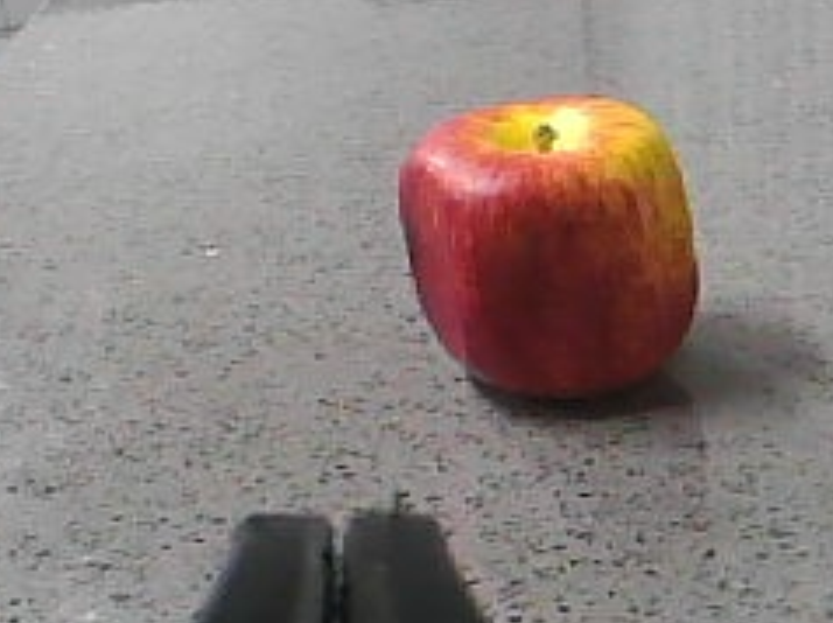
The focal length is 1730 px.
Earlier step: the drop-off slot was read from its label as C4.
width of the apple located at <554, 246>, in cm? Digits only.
6.5
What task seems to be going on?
Probably reaching for a piece of fruit
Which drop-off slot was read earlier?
The drop-off slot read earlier was C4.
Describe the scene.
A red and yellow apple sits upright on a grey, speckled surface, casting a soft shadow to its right. The dark tips of a gripper show at the bottom of the view, close together and not holding the apple.
